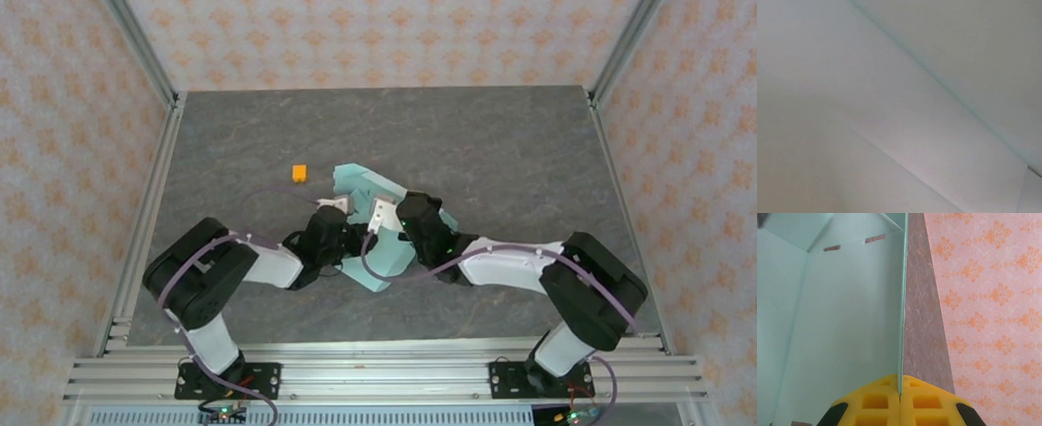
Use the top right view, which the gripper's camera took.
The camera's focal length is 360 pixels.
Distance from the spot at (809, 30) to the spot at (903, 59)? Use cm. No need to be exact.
4 centimetres.
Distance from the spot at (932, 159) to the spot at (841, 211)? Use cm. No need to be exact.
4 centimetres.
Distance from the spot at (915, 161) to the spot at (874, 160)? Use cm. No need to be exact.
2 centimetres.
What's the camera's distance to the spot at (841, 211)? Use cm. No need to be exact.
11 centimetres.
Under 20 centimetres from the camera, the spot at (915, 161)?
Yes.
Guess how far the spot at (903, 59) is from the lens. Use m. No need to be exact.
0.14 metres.
